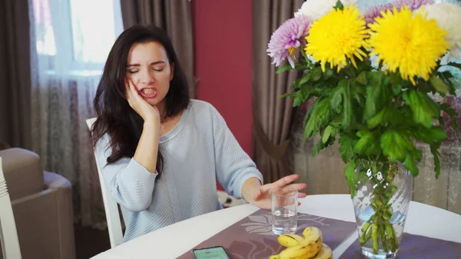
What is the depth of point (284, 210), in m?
1.313
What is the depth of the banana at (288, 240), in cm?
116.2
